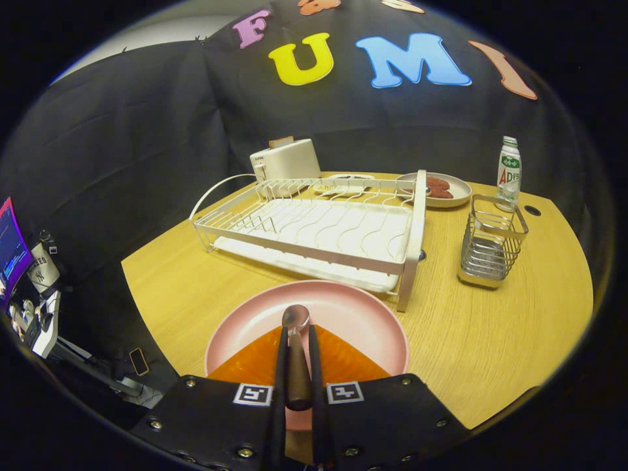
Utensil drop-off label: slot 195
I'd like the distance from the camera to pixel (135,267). 435mm
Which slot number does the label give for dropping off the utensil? Slot 195
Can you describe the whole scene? A gripper holds a utensil with a brown handle over a pink plate on a wooden table. A white dish rack stands behind the plate, with a toaster, a bottle, a wire holder and another dish around it. Colorful letters hang on a dark curtain in the background.
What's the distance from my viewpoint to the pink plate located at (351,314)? 212mm
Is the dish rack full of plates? No, it looks empty.
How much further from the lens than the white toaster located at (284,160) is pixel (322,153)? 257mm
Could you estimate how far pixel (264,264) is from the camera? 354mm
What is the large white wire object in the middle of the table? It is a dish drying rack.
